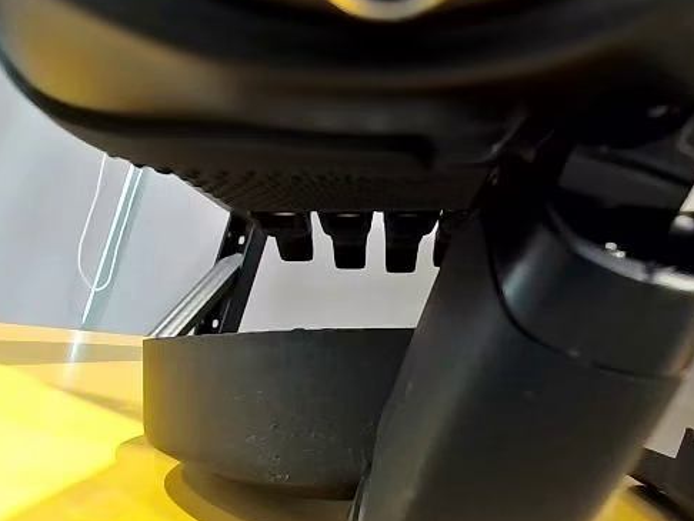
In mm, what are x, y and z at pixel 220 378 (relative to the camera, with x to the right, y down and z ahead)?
(-29, 28, 102)

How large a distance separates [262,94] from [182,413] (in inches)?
3.49

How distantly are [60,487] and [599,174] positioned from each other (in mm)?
124

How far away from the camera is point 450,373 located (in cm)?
5.9

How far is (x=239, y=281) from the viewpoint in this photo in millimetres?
582

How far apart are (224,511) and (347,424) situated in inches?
1.71

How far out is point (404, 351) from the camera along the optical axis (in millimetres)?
83

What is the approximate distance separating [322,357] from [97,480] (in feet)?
0.22

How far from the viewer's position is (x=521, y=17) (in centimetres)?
4.3

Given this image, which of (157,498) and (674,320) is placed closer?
(674,320)

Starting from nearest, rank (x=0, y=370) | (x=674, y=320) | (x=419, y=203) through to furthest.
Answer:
(x=674, y=320)
(x=419, y=203)
(x=0, y=370)

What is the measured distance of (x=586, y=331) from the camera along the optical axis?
0.05 metres

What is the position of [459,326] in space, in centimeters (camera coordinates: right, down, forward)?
(1.6, 0.9, 5.9)

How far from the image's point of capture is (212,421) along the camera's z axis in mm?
103

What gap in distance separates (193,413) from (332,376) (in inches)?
1.63

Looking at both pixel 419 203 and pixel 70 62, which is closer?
pixel 70 62

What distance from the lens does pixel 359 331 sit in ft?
0.29

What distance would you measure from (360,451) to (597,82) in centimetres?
7.7

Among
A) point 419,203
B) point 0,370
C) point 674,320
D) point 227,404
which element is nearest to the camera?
point 674,320

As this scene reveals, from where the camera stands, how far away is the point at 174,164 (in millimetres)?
66

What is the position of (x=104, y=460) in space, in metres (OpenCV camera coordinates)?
(-0.065, 0.054, 0.118)

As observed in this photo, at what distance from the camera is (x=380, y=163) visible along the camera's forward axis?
0.06m
